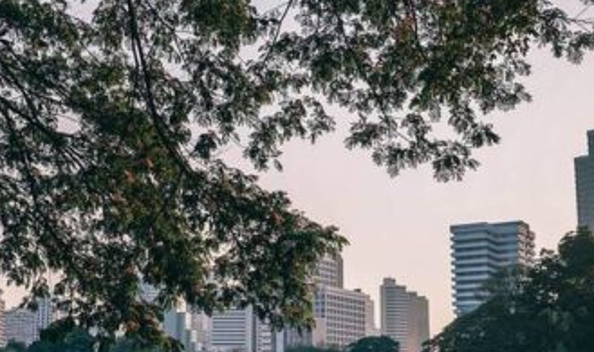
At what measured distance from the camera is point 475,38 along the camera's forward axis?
26.0 feet

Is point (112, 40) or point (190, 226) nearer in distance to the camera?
point (190, 226)

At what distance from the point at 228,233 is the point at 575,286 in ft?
205

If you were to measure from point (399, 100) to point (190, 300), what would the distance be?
308 centimetres

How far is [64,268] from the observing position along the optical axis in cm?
909

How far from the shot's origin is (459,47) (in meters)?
7.99

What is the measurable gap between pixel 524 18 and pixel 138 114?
4148 millimetres

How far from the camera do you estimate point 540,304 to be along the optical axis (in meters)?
69.5

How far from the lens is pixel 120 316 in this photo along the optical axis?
8.47 m

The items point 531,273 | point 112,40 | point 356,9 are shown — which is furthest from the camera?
point 531,273

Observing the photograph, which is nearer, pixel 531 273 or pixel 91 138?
pixel 91 138

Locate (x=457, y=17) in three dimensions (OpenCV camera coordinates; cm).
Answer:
(154, -152, 803)

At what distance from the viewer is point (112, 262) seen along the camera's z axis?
8.92 m

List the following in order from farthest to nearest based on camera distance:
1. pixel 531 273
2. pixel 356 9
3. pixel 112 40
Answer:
pixel 531 273 → pixel 112 40 → pixel 356 9

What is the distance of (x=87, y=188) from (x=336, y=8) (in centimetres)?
341

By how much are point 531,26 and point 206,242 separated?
3823 mm

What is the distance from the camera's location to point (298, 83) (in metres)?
9.21

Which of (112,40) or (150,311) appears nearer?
(150,311)

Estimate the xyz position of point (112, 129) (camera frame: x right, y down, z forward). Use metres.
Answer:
(-2.03, -0.51, 8.98)

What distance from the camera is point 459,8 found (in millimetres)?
8014

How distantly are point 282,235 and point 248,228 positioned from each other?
0.39 metres

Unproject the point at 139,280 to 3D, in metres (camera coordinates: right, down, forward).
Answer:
(-1.70, 1.14, 8.77)

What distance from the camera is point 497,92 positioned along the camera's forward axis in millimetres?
8645
